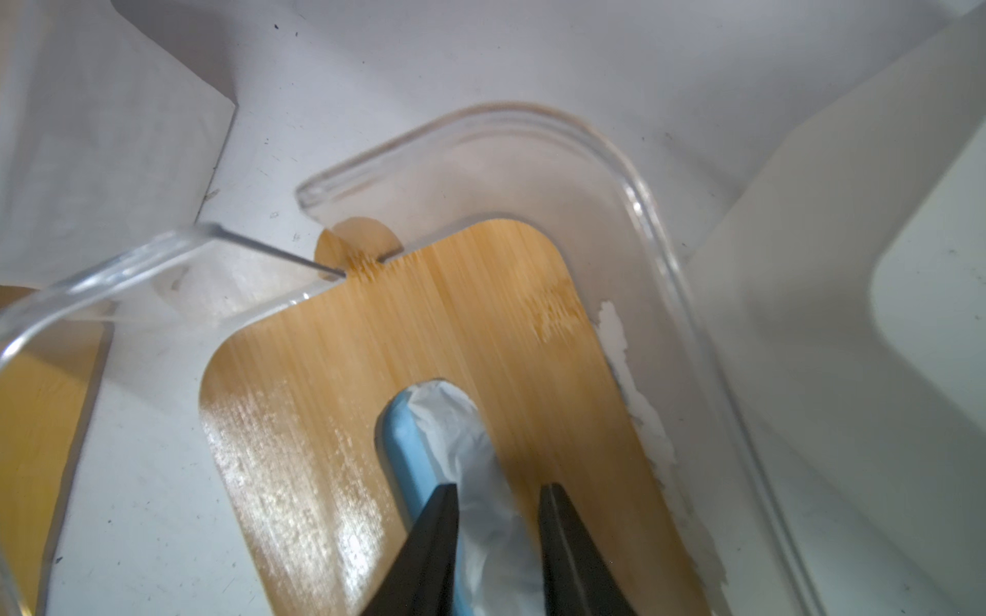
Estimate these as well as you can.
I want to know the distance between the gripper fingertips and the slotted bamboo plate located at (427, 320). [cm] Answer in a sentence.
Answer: The gap between the jaw tips and the slotted bamboo plate located at (427, 320) is about 5.0 cm.
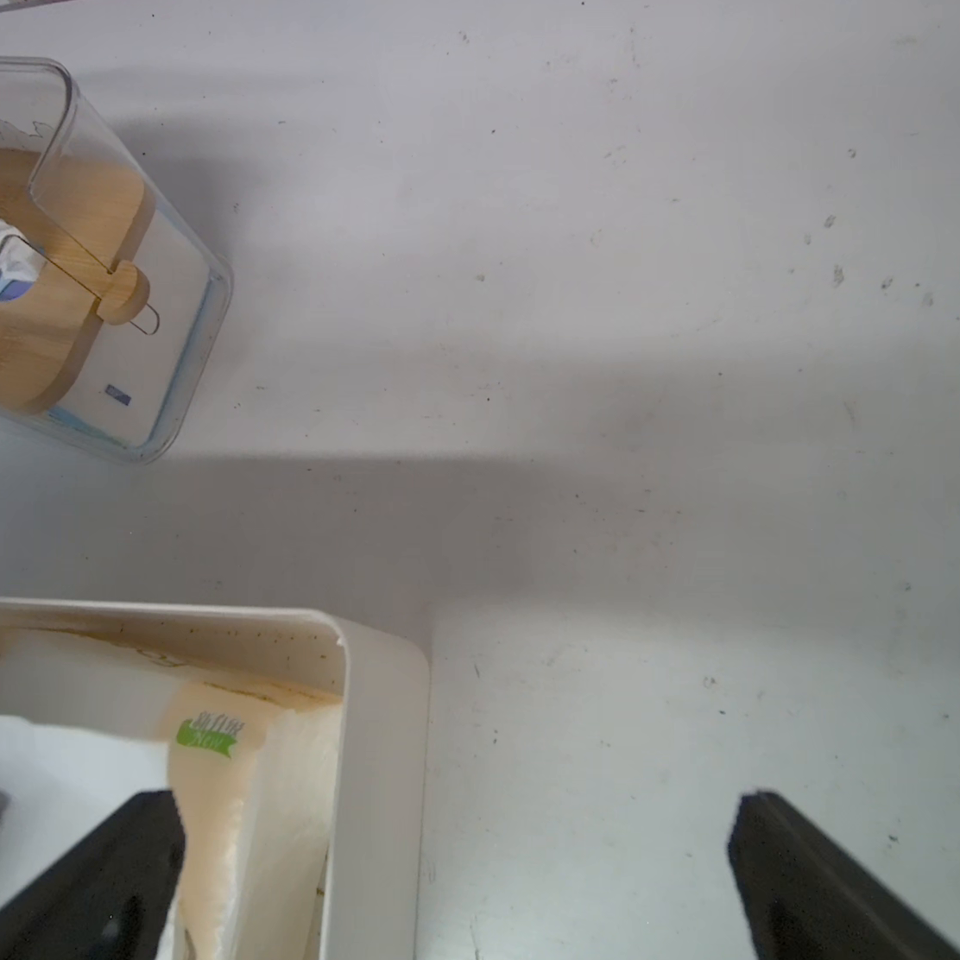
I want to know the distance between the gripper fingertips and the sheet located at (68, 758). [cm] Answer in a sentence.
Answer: The gap between the jaw tips and the sheet located at (68, 758) is about 12.2 cm.
